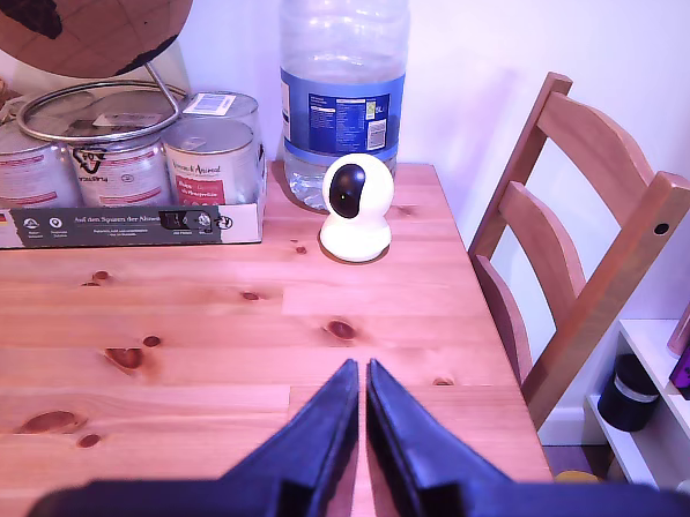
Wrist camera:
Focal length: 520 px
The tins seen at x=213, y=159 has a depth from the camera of 57 centimetres.
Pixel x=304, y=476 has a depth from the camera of 8 centimetres.
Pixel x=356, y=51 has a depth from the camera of 58 centimetres.
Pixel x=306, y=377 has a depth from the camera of 46 centimetres.
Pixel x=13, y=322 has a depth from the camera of 51 centimetres.
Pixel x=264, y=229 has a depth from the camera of 66 centimetres.
